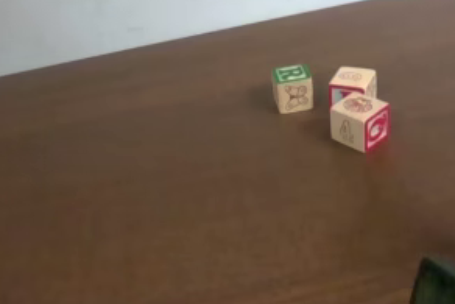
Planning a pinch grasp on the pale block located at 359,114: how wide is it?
A gripper closing on the pale block located at 359,114 needs an opening of about 1.6 inches.
